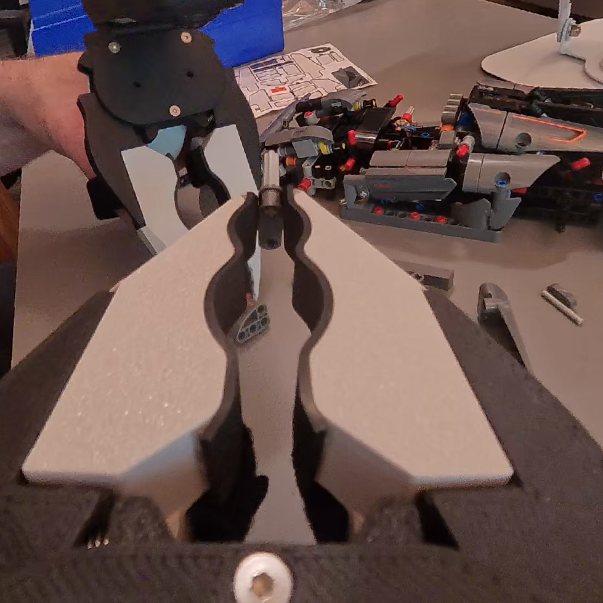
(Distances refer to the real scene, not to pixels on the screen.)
Input: Based on this photo, what's the distance between pixel (39,186) and pixel (137,129)? Round it.
Output: Estimated: 24 centimeters.
Input: Would pixel (180,355) be farther from the viewpoint than pixel (137,129)? (yes/no)
Output: No.
Input: Which is farther away in this picture, pixel (39,186) or pixel (433,574)?
Output: It would be pixel (39,186).
Input: Which would the camera see as farther away: pixel (244,481) or pixel (508,289)?
Output: That's pixel (508,289).
